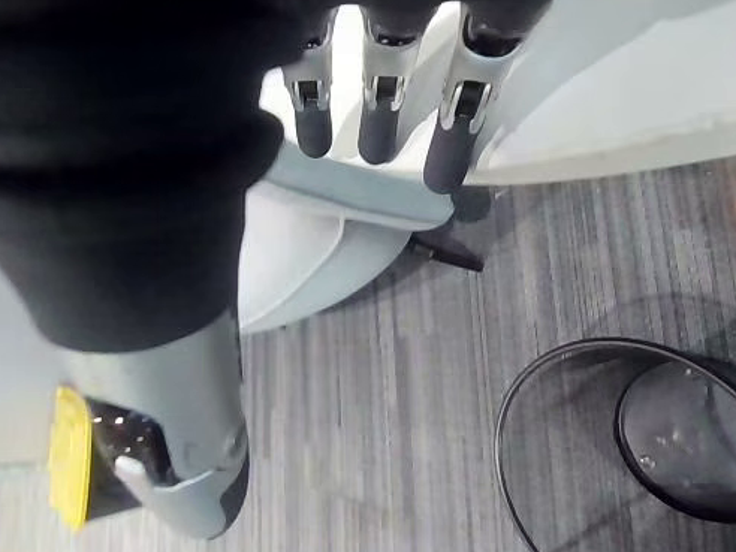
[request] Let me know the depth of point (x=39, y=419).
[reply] Point (x=39, y=419) sits about 1413 mm away.
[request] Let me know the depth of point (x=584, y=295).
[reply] About 698 mm.
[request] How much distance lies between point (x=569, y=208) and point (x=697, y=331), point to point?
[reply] Straight line: 231 mm.
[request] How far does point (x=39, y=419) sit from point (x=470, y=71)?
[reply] Just about 1795 mm.
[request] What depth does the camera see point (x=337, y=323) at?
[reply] Roughly 1065 mm from the viewpoint.
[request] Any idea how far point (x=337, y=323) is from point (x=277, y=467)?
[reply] Around 433 mm.
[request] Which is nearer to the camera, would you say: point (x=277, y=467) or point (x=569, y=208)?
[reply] It looks like point (x=569, y=208) is nearer.
